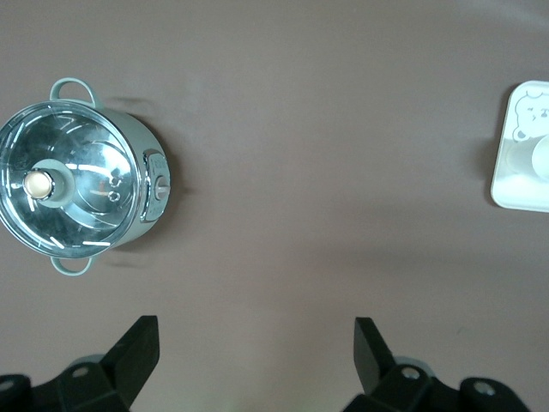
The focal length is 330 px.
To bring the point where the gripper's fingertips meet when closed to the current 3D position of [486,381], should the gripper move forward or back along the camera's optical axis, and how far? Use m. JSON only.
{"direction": "back", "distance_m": 0.066}

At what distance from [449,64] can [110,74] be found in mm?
611

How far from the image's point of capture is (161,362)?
2.238 feet

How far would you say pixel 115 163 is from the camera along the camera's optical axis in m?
0.566

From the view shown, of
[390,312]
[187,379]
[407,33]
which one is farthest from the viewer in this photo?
[187,379]

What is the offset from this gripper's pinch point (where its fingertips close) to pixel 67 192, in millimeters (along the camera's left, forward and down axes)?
(292, 310, -87)

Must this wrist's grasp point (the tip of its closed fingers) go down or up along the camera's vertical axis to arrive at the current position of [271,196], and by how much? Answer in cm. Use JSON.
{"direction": "up", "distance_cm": 8.8}

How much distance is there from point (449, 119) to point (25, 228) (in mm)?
740

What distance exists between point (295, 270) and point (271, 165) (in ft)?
0.677

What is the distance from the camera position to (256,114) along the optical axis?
0.605 m

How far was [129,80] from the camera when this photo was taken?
607mm

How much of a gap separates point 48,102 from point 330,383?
0.701 metres

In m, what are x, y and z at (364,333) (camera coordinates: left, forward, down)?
(-0.035, 0.134, 0.050)

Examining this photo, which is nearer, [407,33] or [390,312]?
[407,33]

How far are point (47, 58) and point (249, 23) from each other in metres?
0.378

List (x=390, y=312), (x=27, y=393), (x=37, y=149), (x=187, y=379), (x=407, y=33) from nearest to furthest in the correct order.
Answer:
(x=27, y=393) < (x=37, y=149) < (x=407, y=33) < (x=390, y=312) < (x=187, y=379)

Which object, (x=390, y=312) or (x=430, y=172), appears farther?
(x=390, y=312)

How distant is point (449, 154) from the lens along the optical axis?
59.8 centimetres

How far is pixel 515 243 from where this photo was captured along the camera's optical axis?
0.615 meters

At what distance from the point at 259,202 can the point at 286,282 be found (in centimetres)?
16.5

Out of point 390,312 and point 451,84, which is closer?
point 451,84

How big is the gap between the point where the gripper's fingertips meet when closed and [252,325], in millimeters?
526

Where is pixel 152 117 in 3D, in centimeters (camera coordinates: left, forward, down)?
(23.2, 61.4, -17.2)

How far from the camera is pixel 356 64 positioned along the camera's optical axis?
1.920ft

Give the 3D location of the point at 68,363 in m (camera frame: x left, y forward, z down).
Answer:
(0.440, 0.693, 0.323)

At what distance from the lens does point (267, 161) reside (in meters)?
0.616

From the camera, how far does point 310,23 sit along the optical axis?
1.900 feet
